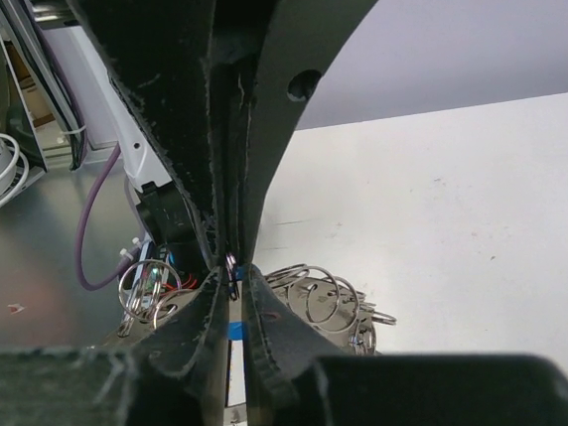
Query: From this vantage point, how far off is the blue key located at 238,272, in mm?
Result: 136 mm
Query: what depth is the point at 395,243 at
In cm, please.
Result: 49.3 cm
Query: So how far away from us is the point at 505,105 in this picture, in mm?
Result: 677 mm
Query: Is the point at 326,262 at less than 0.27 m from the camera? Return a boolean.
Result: false
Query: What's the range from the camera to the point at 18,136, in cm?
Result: 67.8 cm
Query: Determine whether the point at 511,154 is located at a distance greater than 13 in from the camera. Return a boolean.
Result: true
